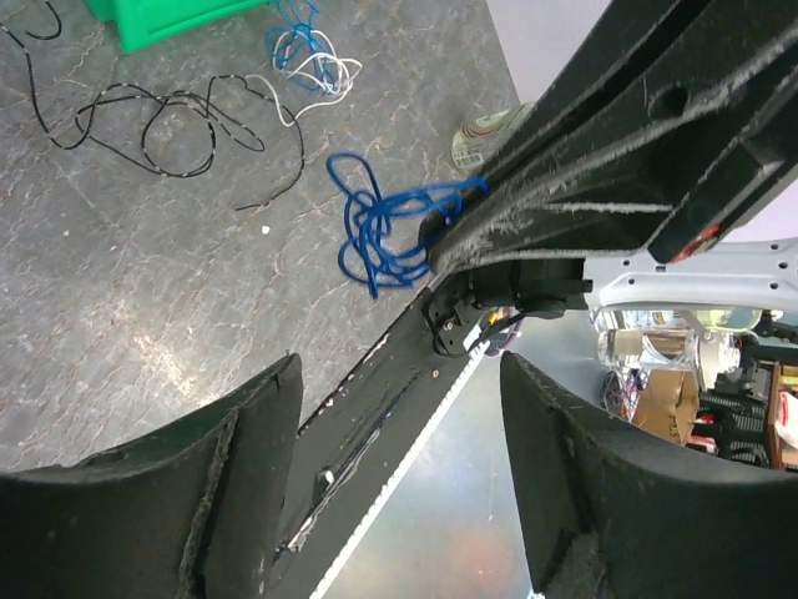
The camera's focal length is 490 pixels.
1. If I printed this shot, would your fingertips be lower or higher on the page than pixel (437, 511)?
higher
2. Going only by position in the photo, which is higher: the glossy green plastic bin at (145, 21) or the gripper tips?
the glossy green plastic bin at (145, 21)
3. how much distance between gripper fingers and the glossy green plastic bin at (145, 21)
0.278 m
